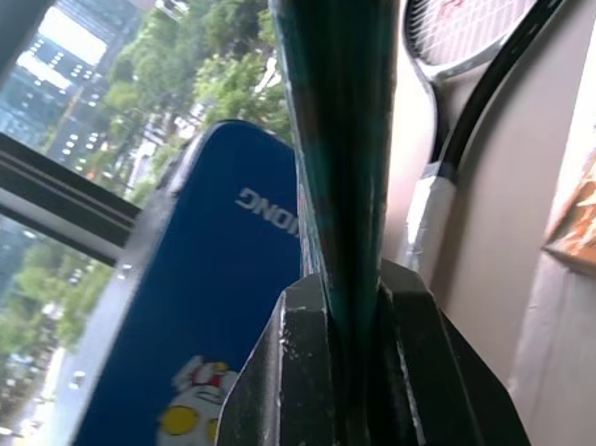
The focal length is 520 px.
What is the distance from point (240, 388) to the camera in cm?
6.6

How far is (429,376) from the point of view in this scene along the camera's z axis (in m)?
0.06

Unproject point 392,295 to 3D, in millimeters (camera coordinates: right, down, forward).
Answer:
(14, 11, 75)

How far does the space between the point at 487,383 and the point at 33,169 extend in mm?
1006

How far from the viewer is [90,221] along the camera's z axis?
0.95 m

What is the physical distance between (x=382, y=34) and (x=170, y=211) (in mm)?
348

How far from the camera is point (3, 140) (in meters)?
0.92

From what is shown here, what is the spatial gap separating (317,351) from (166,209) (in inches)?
13.86

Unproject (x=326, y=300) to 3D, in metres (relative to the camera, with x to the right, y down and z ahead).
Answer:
(0.004, 0.011, 0.071)

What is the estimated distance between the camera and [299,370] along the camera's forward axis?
0.06m

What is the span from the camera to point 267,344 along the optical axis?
7.1 cm

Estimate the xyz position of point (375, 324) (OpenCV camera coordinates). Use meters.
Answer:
(0.011, 0.014, 0.072)

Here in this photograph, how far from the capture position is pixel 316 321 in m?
0.07

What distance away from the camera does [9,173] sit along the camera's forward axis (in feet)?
3.02

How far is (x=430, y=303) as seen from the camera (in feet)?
0.24
